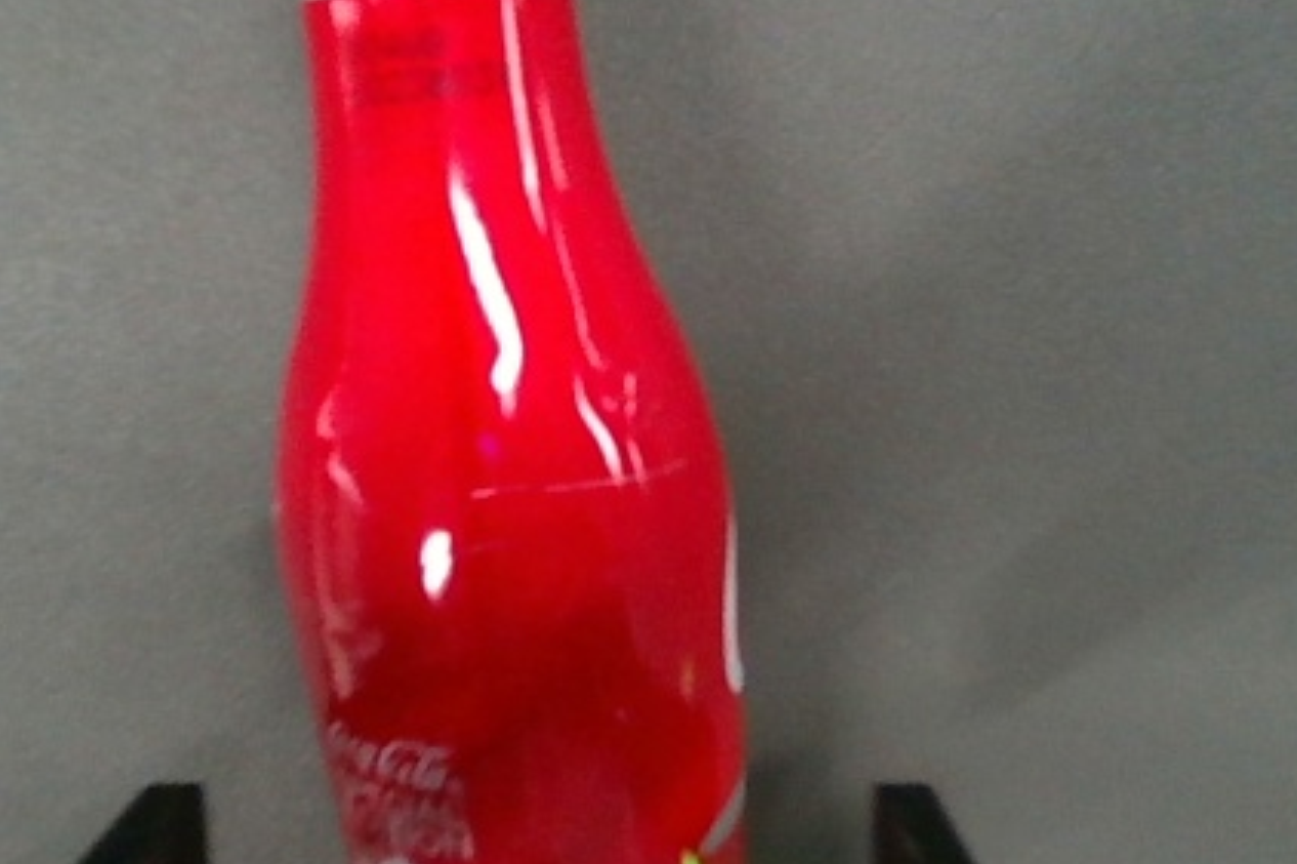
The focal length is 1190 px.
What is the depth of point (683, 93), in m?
0.150
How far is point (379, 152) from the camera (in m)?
0.115
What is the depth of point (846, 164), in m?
0.155
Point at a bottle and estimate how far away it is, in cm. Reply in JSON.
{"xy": [502, 462], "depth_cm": 11.6}
